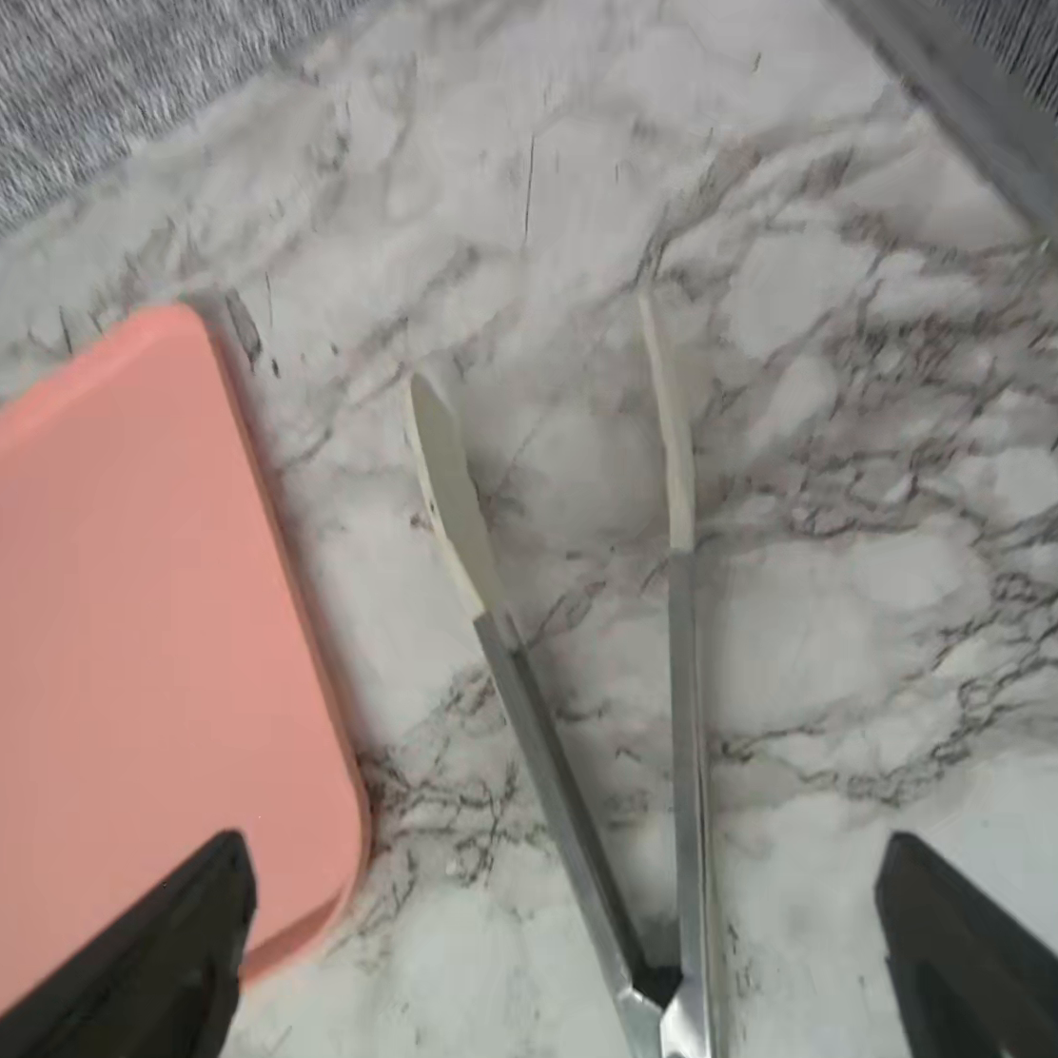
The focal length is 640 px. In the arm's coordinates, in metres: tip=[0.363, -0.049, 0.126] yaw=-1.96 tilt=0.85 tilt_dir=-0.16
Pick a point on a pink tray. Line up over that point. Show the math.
Pink tray: pixel (22, 687)
Spot straight below the gripper: (656, 815)
Gap right in the picture ≈ -0.263 m
Gap up in the picture ≈ 0.043 m
Picture right, in the arm's axes = (cos(yaw), sin(yaw)) = (cos(-1.96), sin(-1.96)) = (-0.379, -0.925)
Picture up, in the arm's axes = (-sin(yaw), cos(yaw)) = (0.925, -0.379)
Move = gap right × picture right + gap up × picture up = -0.263 × (-0.379, -0.925) + 0.043 × (0.925, -0.379) = (0.139, 0.227) m
Goal = tip + move = (0.363, -0.049) + (0.139, 0.227) = (0.502, 0.178) m
Distance to move = √(0.139² + 0.227²) = 0.266 m
Lined up already (within 0.02 m)? 0.266 ≥ 0.02, so no
